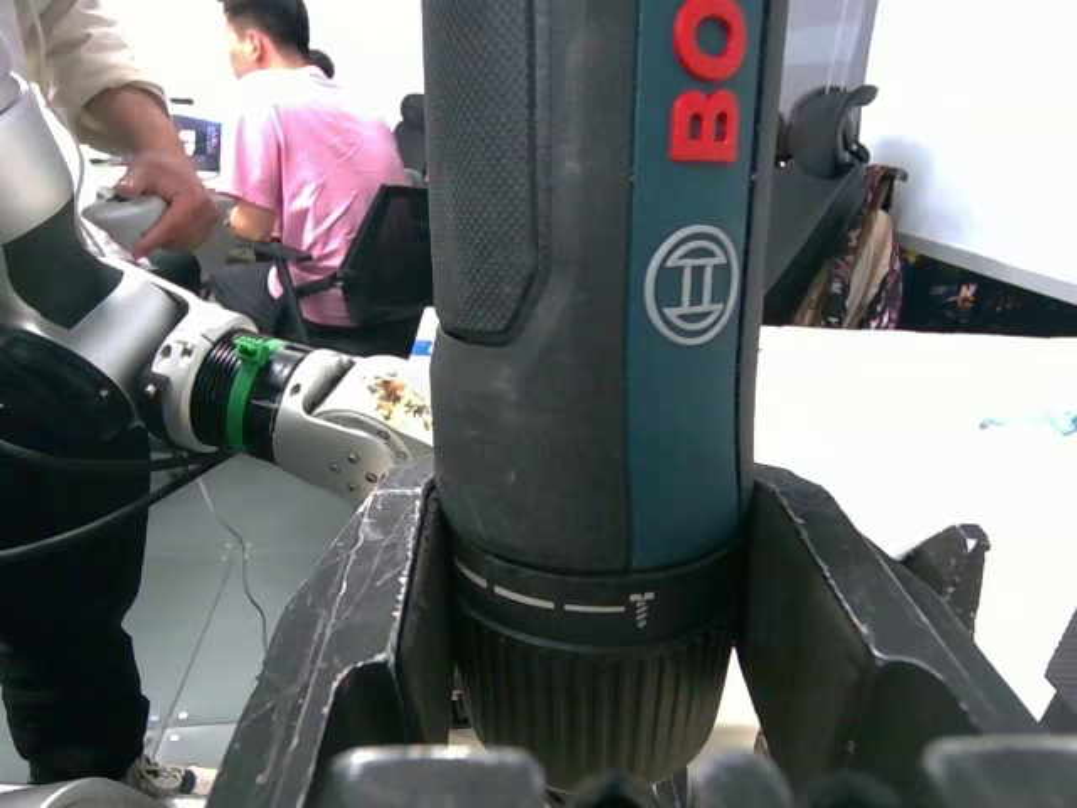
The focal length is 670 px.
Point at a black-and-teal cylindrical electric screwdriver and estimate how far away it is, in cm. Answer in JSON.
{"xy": [603, 130], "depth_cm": 5.8}
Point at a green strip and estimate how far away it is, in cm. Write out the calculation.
Pixel: (256, 352)
Opposite edges: (227, 433), (260, 338)
Apparent span = sqrt((260 - 227)^2 + (433 - 338)^2) = 101 px
True span: about 4.2 cm
Depth = focal length * true span / apparent span = 670 * 4.2 / 101 = 27.9 cm
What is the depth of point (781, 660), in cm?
7.1
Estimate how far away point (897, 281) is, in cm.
126.1
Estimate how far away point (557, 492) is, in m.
0.07
